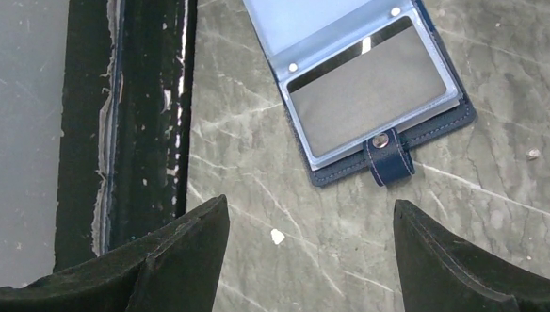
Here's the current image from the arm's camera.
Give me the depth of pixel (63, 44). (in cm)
The depth is 36.2 centimetres.
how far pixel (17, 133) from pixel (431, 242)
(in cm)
roughly 38.7 centimetres
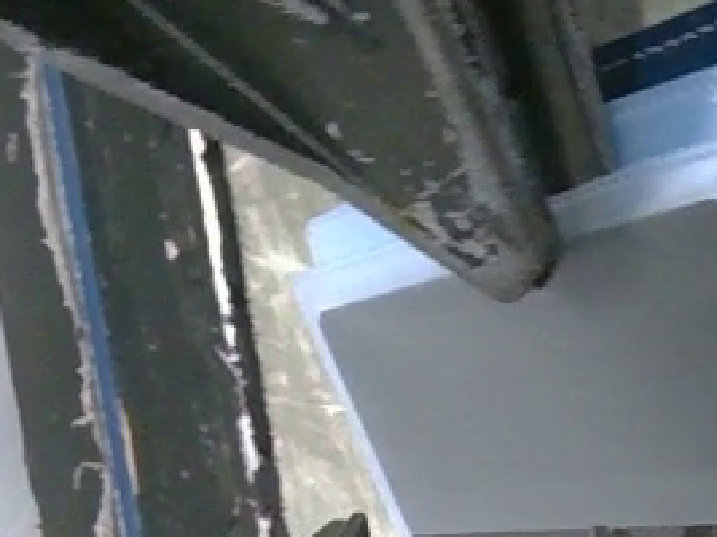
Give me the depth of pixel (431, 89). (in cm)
The depth is 13.4 centimetres.
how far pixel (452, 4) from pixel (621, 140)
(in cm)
roughly 3.2 centimetres
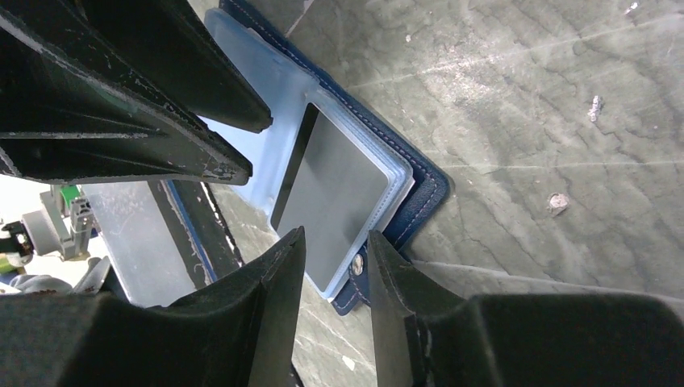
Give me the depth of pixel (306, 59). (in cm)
The depth is 16.2 centimetres.
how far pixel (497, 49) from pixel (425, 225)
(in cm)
roughly 7.0 centimetres
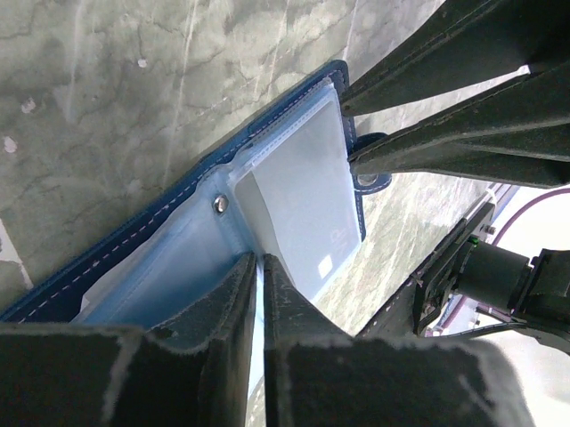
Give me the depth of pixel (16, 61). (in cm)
The depth is 7.6 centimetres.
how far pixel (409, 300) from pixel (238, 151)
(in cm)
roughly 28.0 centimetres
